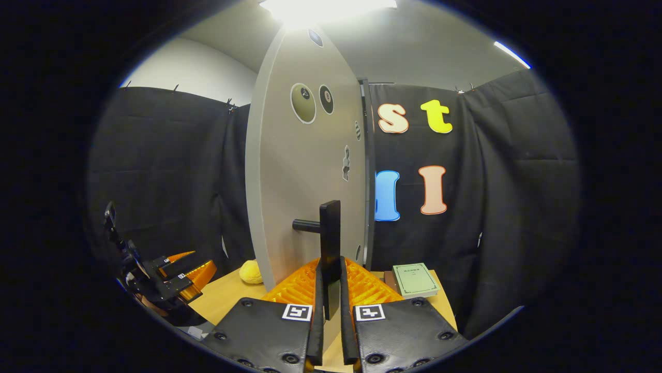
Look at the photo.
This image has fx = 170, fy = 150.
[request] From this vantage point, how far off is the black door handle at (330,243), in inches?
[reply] The depth is 4.4 in.
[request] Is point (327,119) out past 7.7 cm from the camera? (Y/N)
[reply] Y
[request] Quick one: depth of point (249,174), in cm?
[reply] Somewhere near 9.0 cm.
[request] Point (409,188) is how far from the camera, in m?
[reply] Depth: 0.591 m.
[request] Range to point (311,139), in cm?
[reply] Somewhere near 13.1 cm.
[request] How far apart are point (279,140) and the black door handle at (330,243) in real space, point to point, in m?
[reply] That's roughly 0.088 m.
